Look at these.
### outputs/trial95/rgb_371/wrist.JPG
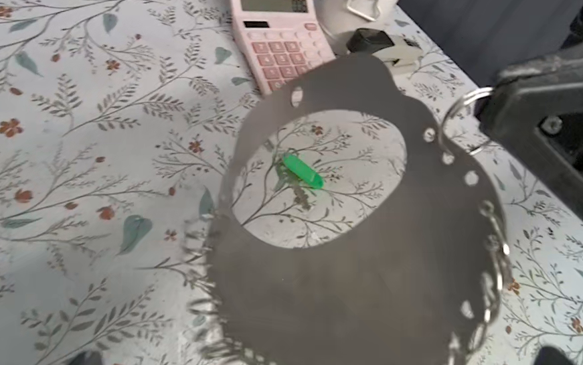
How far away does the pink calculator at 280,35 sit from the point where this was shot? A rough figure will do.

0.52 m

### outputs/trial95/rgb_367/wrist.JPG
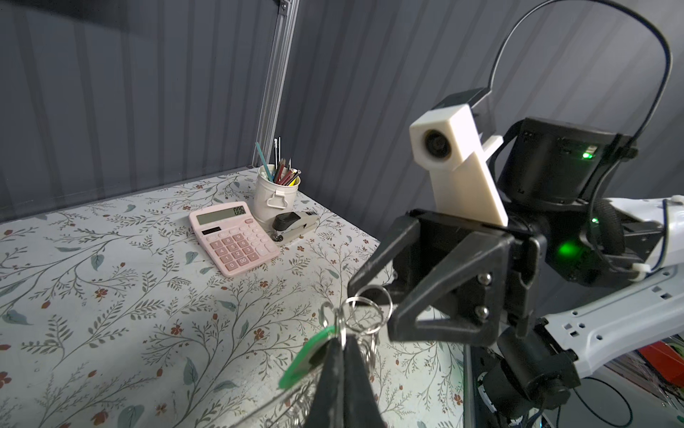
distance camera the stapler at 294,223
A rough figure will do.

0.53 m

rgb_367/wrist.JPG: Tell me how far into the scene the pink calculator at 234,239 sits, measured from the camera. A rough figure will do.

0.46 m

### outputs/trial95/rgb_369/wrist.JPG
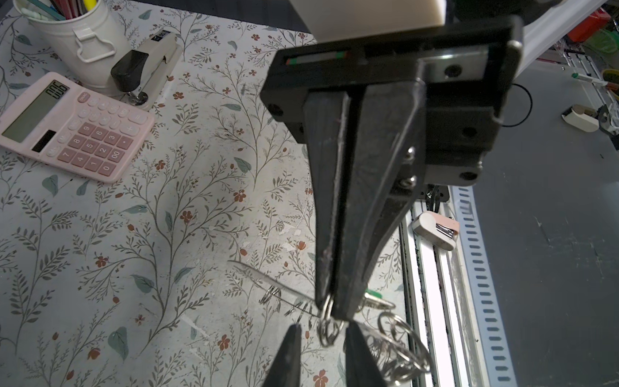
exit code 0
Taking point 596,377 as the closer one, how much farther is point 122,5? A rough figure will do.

0.18 m

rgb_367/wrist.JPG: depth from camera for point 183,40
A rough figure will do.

0.48 m

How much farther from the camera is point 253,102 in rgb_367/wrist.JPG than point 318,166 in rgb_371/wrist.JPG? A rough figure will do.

0.24 m

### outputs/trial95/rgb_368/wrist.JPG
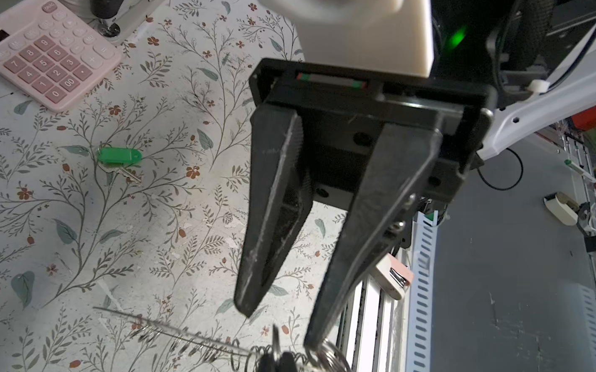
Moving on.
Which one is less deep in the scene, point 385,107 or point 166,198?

point 385,107

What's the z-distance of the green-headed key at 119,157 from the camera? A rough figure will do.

0.33 m

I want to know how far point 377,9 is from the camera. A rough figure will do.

0.07 m

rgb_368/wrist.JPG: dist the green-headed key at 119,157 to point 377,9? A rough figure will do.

0.35 m

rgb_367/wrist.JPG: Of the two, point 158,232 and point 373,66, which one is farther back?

point 373,66

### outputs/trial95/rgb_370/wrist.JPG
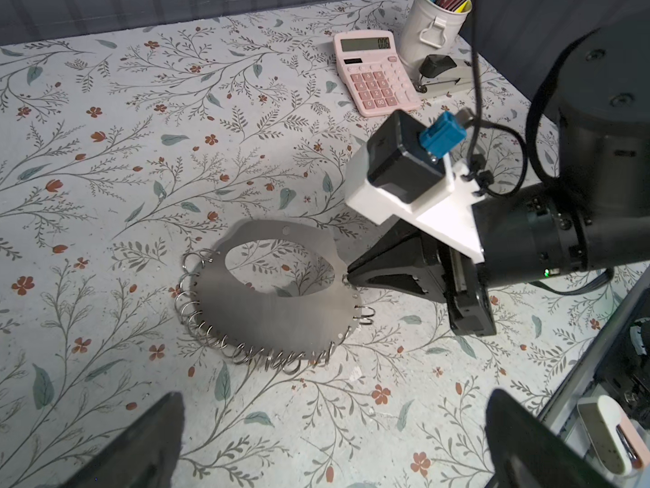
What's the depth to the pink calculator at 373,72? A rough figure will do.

0.50 m

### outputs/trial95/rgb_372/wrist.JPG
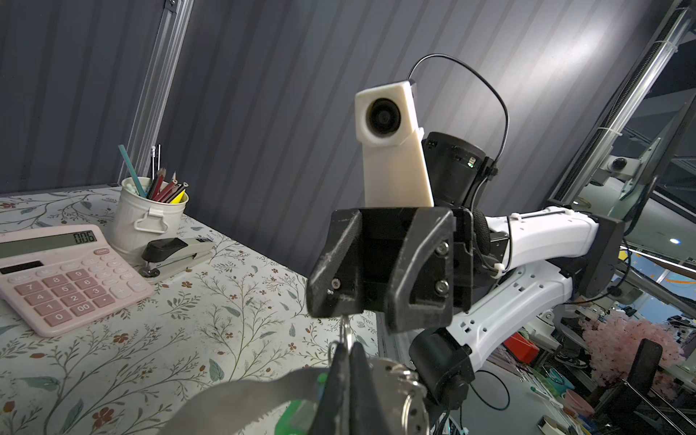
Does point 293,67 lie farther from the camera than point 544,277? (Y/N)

Y

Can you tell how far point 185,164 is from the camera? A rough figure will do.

0.65 m

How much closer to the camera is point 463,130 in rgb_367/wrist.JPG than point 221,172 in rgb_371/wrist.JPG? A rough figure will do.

0.27 m

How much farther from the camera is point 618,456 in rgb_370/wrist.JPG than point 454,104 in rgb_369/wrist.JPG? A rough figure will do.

0.20 m

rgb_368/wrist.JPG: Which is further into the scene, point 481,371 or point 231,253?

point 481,371

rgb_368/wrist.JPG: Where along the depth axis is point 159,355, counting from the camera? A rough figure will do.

0.28 m

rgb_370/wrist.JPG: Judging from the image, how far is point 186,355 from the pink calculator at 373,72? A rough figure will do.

0.47 m

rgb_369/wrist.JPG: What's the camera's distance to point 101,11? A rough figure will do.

0.34 m

